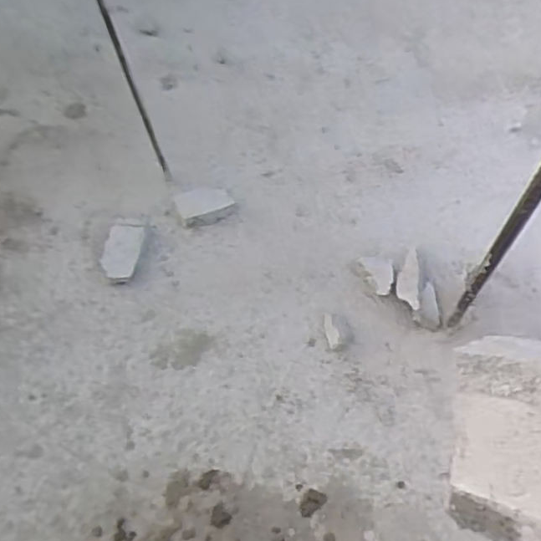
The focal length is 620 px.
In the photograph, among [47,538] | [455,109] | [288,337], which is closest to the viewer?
[47,538]

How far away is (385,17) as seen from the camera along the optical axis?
49.59 inches

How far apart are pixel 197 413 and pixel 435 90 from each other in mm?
749

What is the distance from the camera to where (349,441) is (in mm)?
804

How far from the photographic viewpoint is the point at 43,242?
3.015 feet

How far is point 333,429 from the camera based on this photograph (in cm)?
81.1

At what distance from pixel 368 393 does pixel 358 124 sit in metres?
0.485

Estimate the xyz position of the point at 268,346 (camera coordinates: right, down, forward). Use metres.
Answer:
(-0.002, 0.105, 0.863)

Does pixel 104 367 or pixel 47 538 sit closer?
pixel 47 538

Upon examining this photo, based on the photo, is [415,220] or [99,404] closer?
[99,404]

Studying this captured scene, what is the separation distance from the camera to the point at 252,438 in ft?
2.598

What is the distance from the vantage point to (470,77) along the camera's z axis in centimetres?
118.1

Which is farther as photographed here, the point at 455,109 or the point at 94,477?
the point at 455,109

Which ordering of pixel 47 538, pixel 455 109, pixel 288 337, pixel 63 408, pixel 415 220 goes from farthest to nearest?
1. pixel 455 109
2. pixel 415 220
3. pixel 288 337
4. pixel 63 408
5. pixel 47 538

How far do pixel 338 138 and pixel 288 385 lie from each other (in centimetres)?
45.3

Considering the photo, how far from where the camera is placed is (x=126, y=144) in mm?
997

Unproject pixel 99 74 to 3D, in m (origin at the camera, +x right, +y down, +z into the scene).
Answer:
(-0.296, -0.341, 1.072)

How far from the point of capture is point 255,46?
3.784ft

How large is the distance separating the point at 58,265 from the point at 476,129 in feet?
2.463

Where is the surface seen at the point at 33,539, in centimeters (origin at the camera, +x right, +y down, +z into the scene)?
(-27.0, 30.7, 71.0)

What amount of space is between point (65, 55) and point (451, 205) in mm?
723

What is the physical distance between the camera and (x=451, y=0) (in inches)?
52.14

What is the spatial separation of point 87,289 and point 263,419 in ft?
1.020
